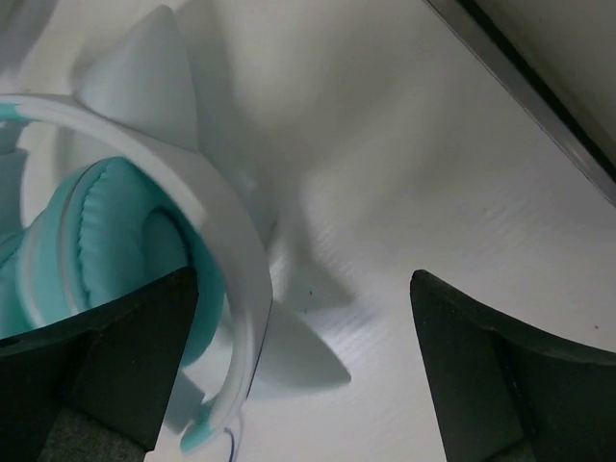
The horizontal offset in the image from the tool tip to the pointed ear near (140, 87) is 5.5 cm to the left.
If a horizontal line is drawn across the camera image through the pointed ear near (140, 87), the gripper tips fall below it.
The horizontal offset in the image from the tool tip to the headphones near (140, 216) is 5.7 cm to the left.
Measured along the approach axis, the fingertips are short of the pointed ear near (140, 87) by 3.9 cm.
